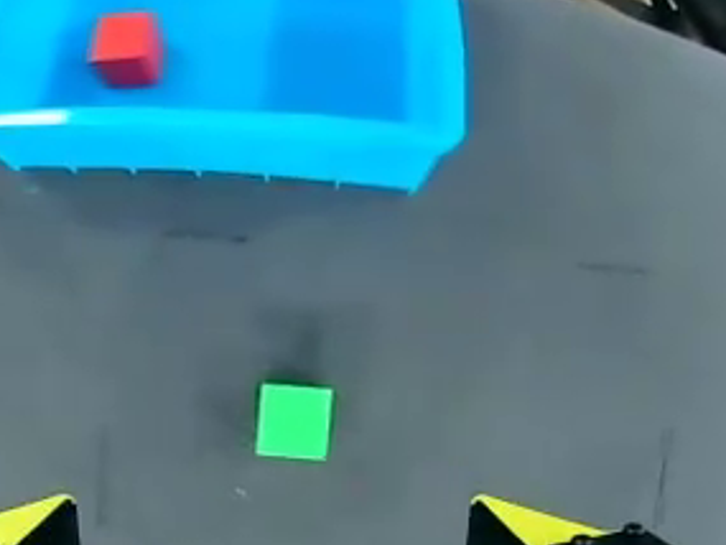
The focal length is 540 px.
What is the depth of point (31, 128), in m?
0.192
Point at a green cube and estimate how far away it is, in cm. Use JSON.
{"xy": [294, 411], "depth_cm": 21.6}
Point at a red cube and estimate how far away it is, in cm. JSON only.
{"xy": [126, 52], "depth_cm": 23.4}
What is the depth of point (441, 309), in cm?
24.8
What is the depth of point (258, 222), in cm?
25.4
